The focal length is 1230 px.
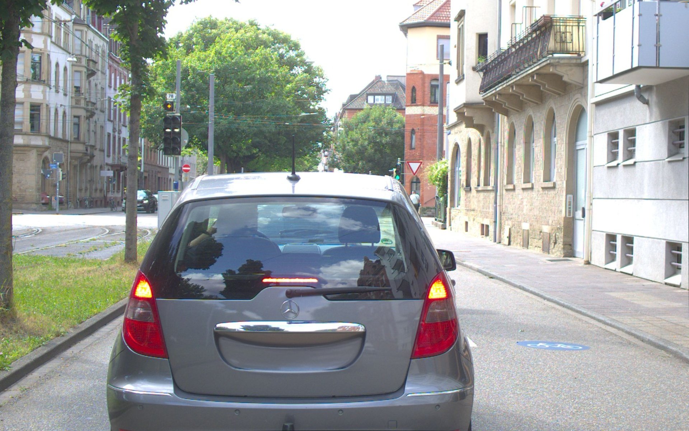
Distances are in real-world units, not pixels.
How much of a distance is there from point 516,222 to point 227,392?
1305 inches

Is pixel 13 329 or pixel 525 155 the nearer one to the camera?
pixel 13 329

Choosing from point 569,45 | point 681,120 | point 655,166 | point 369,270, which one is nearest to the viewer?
point 369,270

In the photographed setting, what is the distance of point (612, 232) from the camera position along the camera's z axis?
84.5ft

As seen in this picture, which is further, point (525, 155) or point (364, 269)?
point (525, 155)

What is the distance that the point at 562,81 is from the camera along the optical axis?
2960 cm

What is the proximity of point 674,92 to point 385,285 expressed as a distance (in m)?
16.6

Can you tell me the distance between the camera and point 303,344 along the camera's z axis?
5541 mm

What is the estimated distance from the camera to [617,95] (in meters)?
25.0

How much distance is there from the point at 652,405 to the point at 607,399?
37cm

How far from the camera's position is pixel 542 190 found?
112ft

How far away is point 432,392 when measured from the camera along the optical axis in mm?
5575

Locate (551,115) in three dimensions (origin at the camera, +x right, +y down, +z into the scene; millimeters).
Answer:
(5599, -2561, 32974)

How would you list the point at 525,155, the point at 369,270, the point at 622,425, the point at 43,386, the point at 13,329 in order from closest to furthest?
1. the point at 369,270
2. the point at 622,425
3. the point at 43,386
4. the point at 13,329
5. the point at 525,155

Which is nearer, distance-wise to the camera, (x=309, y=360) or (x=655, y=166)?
(x=309, y=360)

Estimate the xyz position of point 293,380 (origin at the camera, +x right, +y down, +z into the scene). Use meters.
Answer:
(-0.22, 0.75, 5.51)

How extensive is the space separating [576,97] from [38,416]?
2307 cm

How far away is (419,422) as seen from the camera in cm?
547

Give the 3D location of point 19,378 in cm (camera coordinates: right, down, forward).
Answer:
(-249, 128, 946)

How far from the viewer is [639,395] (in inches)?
378

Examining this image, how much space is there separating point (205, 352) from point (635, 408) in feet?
14.7

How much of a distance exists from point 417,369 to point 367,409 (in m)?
0.29

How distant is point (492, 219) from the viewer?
142 ft
